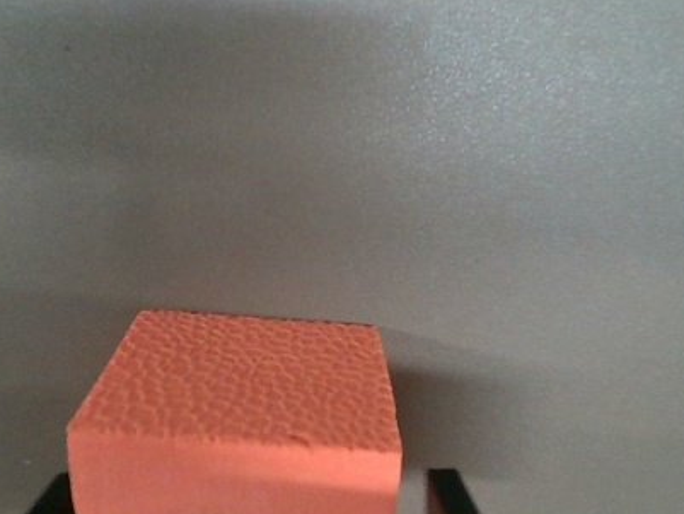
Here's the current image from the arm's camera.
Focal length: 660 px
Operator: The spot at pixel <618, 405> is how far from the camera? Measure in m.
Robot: That's 0.174 m.
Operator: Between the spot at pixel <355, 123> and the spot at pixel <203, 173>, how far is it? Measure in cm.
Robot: Roughly 3.7 cm in a straight line.
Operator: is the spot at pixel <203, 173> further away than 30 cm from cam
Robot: no
